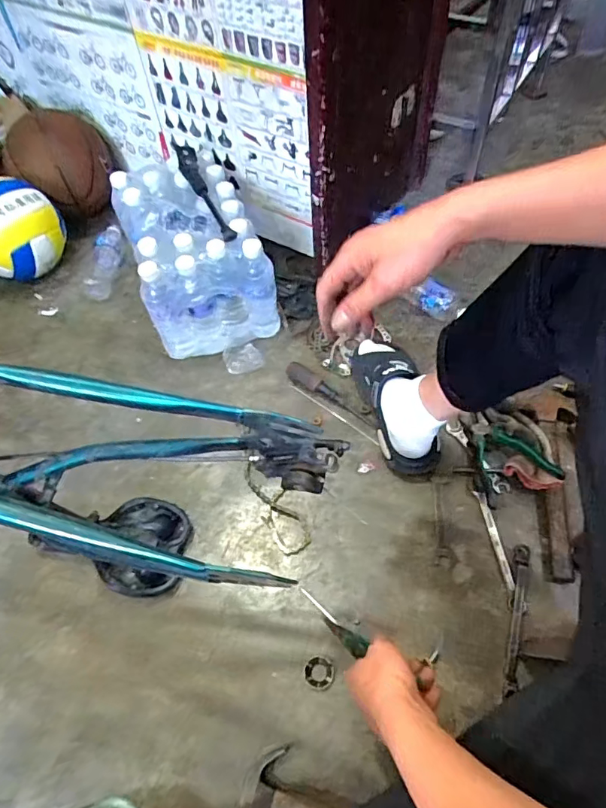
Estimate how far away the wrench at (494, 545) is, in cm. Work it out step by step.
Edge pixels: (479, 492), (513, 594)
Physical size across the view ≈ 16.8 cm
Apparent size = sqrt((513 - 479)^2 + (594 - 492)^2) = 108 px
Focal length ≈ 490 px
Distance = focal length * physical size / apparent size = 490 * 16.8 / 108 = 76.2 cm
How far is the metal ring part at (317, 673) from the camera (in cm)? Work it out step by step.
Edge pixels: (319, 656), (319, 690)
Physical size across the view ≈ 4.8 cm
Apparent size = 690 - 656 = 34 px
Distance = focal length * physical size / apparent size = 490 * 4.8 / 34 = 69.2 cm
